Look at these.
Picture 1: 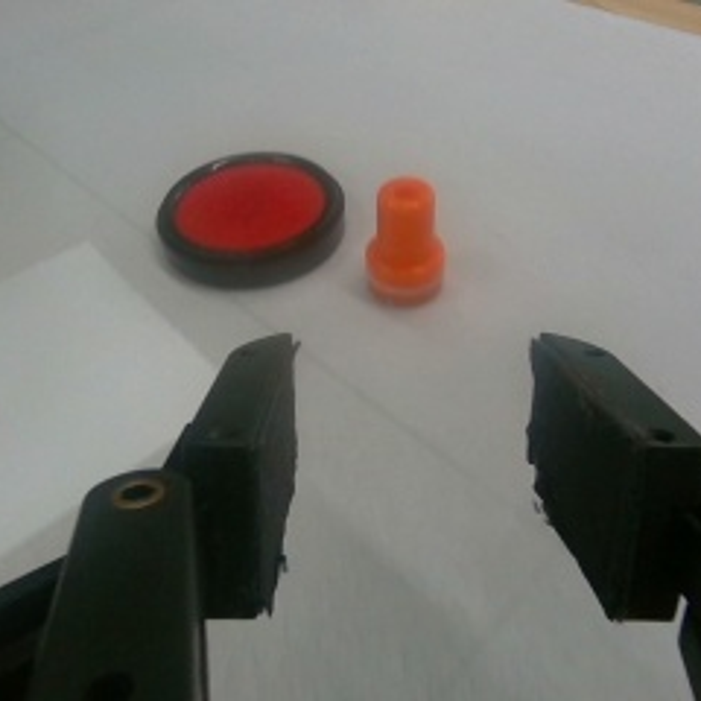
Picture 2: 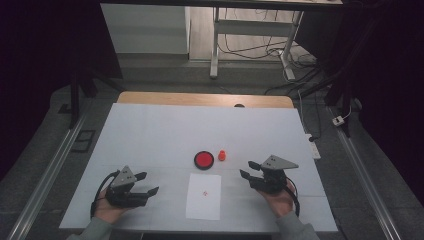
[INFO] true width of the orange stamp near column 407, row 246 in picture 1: 2.2 centimetres
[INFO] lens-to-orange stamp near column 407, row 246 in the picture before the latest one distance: 20.0 centimetres
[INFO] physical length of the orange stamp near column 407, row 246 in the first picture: 4.1 centimetres
